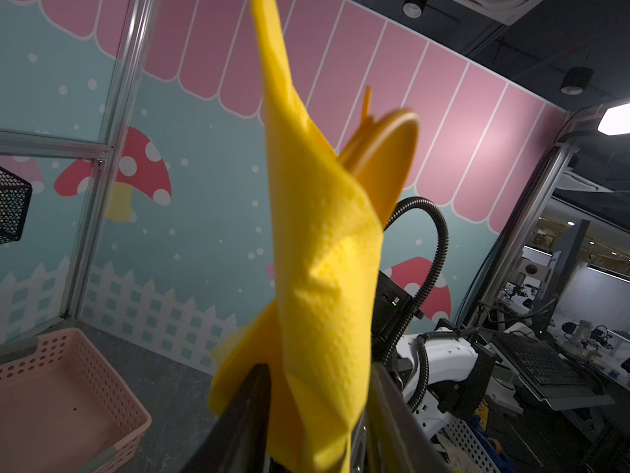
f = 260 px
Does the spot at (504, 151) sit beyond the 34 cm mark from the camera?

yes

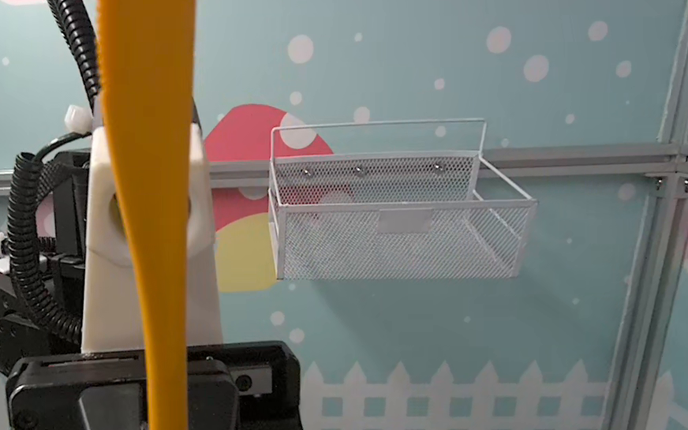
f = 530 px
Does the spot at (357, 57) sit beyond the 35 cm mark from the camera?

yes

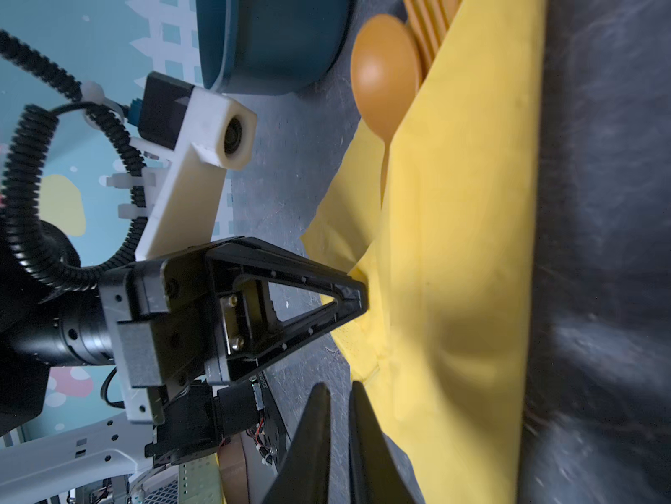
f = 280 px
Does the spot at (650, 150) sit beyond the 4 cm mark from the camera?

yes

